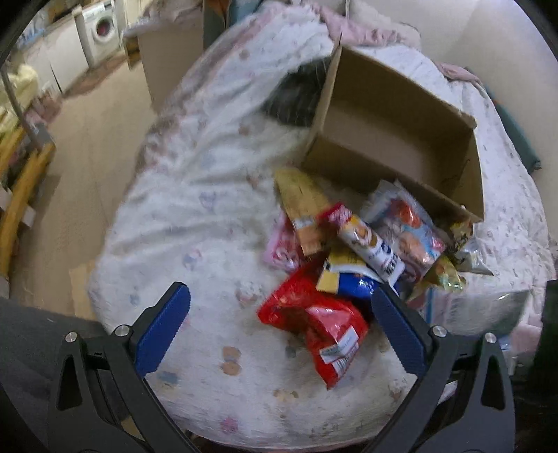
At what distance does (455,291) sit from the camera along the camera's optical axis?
18.8 centimetres

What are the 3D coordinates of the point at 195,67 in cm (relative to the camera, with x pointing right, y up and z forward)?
(-18.3, 33.8, 34.7)

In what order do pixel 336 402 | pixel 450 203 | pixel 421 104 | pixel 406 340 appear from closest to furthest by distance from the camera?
1. pixel 406 340
2. pixel 336 402
3. pixel 450 203
4. pixel 421 104

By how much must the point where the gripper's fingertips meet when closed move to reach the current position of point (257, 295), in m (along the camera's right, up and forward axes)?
(-0.022, -0.036, 0.071)

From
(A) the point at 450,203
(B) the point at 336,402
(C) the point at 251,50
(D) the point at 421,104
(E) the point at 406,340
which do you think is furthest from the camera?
(C) the point at 251,50

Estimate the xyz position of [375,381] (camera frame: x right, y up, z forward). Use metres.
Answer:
(0.100, -0.167, 0.166)

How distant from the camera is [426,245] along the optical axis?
201 mm

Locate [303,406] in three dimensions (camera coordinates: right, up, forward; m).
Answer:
(0.021, -0.172, 0.147)

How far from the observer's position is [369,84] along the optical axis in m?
0.27

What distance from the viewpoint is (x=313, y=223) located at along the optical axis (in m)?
0.21

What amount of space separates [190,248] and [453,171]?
44.1cm

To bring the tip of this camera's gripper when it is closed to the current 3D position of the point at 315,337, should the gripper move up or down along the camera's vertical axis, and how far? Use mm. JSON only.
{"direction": "down", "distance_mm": 60}

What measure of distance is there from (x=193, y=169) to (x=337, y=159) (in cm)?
18.2

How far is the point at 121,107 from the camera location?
93.9 centimetres

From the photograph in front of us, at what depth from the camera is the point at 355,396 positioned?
0.504 ft

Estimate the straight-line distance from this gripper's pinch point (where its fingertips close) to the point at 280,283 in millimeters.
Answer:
85

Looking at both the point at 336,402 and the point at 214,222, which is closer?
the point at 336,402

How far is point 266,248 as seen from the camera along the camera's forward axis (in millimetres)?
224

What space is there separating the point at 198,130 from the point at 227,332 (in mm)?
282

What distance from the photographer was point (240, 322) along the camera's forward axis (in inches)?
7.29

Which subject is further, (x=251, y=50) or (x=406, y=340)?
(x=251, y=50)

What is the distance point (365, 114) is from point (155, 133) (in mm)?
384

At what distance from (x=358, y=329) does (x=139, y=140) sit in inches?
45.04

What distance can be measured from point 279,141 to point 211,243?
0.17 meters

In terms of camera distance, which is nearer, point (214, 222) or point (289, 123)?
point (214, 222)

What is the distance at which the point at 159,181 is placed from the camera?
0.25m

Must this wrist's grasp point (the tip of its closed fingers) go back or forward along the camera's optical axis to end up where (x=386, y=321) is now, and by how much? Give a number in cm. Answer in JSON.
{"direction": "back", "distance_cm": 4.3}
